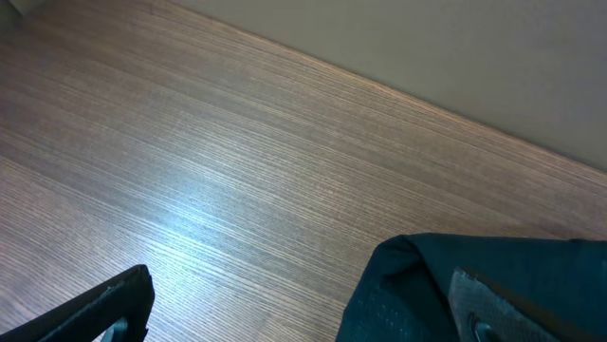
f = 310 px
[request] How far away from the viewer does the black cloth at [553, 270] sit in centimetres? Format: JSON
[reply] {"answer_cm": 26.3}
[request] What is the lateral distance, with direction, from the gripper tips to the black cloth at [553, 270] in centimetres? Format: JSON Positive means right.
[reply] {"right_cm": 21.7}
